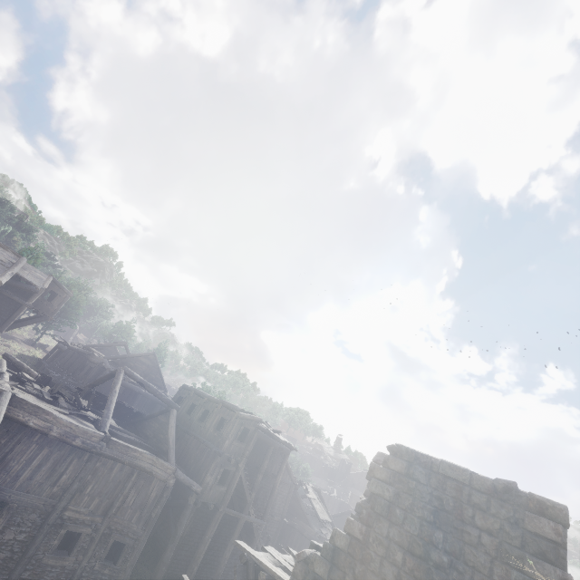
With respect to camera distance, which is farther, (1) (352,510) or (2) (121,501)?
(1) (352,510)

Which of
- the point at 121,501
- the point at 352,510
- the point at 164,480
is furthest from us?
the point at 352,510

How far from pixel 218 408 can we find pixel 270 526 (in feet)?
40.6

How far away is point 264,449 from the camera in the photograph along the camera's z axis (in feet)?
82.1

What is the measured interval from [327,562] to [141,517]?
12.2 meters

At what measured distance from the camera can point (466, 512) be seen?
7.60m

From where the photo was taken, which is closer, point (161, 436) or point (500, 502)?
point (500, 502)

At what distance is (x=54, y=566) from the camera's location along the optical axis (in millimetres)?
12781

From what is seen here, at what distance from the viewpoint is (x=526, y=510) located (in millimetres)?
7098

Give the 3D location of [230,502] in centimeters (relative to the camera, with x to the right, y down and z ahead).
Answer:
(-458, 1639, 2236)

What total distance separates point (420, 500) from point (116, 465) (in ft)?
47.4

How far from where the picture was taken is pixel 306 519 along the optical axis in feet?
91.8

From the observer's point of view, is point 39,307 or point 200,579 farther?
point 39,307

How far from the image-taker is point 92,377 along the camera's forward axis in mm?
29156

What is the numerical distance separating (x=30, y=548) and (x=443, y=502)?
16507 mm

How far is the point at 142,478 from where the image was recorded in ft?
51.2

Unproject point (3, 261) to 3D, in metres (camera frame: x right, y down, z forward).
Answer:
(-23.47, -2.34, 23.73)

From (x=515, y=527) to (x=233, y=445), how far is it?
56.2ft

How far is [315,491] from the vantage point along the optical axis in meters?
33.0

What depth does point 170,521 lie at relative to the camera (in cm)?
1814

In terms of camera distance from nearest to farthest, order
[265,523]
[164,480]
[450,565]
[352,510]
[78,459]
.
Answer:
[450,565], [78,459], [164,480], [265,523], [352,510]

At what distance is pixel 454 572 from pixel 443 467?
2.24 m

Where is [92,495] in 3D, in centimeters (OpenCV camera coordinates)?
(-950, 989, 1398)
